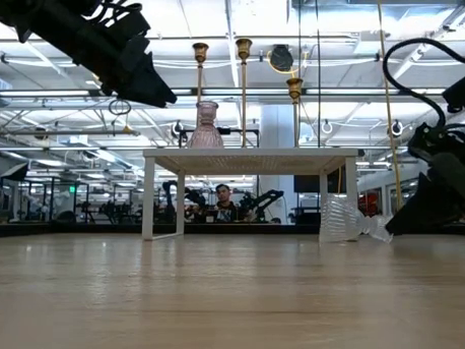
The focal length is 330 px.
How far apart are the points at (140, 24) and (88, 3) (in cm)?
7.2
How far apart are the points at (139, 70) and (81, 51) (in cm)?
8.3
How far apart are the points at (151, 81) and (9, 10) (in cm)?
19.5
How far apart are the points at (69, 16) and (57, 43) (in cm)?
3.8
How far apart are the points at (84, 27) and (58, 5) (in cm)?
3.8
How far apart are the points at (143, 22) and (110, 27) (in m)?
0.048
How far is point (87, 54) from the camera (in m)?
0.454
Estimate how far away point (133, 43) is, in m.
0.414
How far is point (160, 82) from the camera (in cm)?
48.6
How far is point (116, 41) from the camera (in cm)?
46.3
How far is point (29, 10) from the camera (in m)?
0.419
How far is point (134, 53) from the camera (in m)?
0.416
